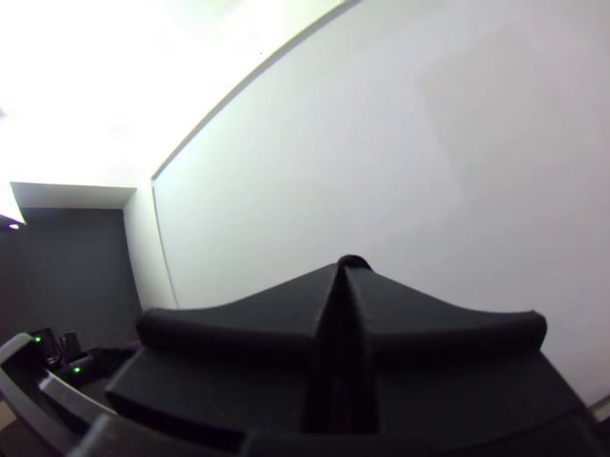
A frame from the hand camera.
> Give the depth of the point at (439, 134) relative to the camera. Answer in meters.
0.542
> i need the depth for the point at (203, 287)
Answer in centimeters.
106.2
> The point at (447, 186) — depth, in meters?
0.541
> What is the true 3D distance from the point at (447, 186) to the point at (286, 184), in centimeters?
42.2
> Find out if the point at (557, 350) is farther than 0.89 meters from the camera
nope
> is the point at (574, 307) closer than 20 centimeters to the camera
nope
